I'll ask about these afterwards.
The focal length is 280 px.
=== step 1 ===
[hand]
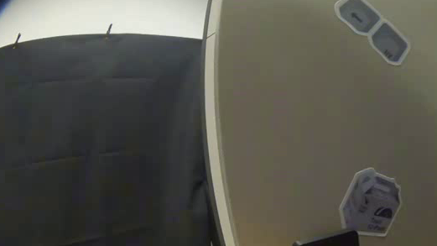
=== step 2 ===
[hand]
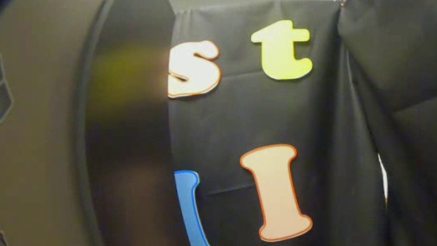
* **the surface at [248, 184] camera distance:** 73.4 centimetres
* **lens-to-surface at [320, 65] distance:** 80.4 centimetres
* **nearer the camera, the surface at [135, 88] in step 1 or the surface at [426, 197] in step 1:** the surface at [426, 197] in step 1
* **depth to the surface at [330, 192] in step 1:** 13.2 centimetres
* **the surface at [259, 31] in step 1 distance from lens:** 14.6 centimetres
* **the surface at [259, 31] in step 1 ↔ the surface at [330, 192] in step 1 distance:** 11.1 centimetres
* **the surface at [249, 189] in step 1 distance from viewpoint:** 13.0 centimetres
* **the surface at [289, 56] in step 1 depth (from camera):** 14.5 centimetres
